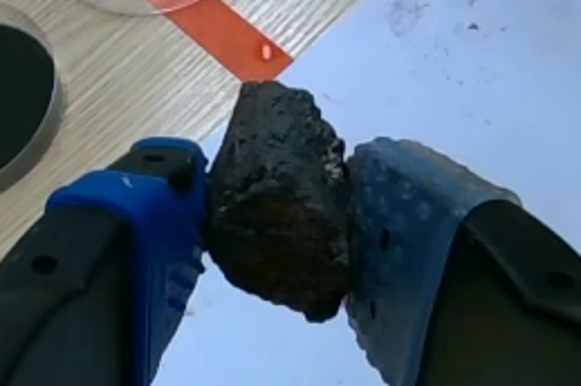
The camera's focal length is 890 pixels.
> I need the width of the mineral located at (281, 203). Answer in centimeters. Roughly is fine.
2 centimeters
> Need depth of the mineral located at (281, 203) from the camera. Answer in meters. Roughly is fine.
0.14 meters
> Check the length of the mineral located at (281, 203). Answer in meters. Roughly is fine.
0.04 meters
